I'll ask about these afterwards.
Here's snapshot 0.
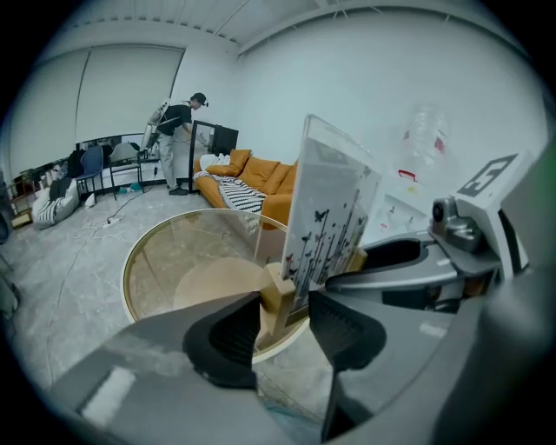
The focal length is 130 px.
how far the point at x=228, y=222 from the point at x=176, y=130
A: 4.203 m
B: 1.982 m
B

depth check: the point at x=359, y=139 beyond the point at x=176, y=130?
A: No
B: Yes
A

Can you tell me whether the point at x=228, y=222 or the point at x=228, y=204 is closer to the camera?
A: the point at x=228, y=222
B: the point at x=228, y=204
A

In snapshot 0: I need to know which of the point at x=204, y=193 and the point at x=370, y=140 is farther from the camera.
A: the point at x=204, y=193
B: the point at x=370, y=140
A

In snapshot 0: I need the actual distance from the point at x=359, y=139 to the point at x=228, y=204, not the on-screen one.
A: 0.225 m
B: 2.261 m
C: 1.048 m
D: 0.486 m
C

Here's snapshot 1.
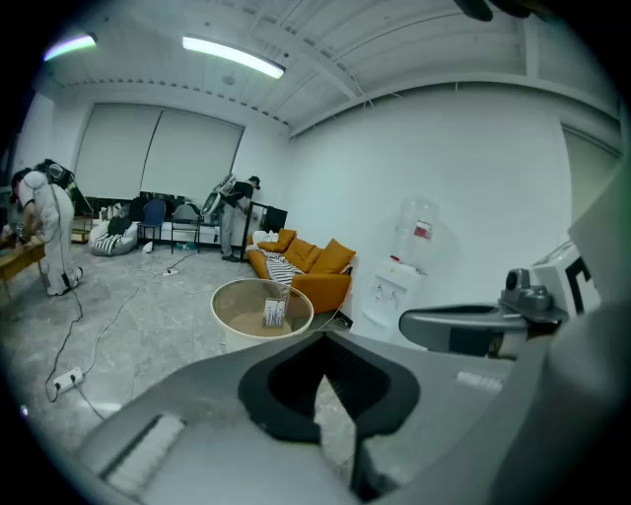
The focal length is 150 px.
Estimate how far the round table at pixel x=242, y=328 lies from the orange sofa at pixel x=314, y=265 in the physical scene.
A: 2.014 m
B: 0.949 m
B

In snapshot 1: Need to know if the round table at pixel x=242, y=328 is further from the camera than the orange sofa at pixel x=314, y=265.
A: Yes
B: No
B

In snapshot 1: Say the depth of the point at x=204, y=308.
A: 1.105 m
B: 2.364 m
A

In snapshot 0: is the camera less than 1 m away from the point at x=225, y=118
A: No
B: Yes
A

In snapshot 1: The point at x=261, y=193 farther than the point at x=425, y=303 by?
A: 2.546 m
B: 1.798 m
B

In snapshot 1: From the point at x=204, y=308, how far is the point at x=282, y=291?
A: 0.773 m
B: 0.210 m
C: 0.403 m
A

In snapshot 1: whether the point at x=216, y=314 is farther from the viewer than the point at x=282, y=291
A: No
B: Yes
A

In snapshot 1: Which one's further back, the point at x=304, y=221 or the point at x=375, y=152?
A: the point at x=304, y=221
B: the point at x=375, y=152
A

